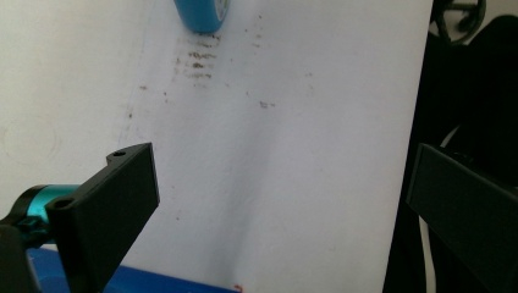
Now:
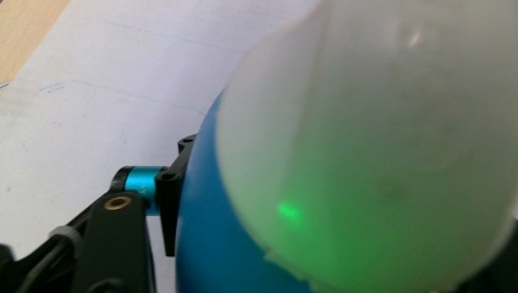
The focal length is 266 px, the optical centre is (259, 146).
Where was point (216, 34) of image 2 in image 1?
out of view
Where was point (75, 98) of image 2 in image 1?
out of view
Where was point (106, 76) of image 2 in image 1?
out of view
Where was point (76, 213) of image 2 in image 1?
out of view
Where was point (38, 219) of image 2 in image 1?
out of view
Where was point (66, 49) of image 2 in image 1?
out of view
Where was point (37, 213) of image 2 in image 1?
out of view
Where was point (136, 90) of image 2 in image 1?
out of view
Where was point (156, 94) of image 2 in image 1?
out of view
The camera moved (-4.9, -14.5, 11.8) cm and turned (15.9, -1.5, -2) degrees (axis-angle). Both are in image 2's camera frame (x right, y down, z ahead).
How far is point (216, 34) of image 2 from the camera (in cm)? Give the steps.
Same point in image 1: out of view, so can't triangulate
Estimated depth: about 26.4 cm
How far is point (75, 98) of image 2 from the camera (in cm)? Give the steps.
Same point in image 1: out of view, so can't triangulate
Estimated depth: about 23.5 cm
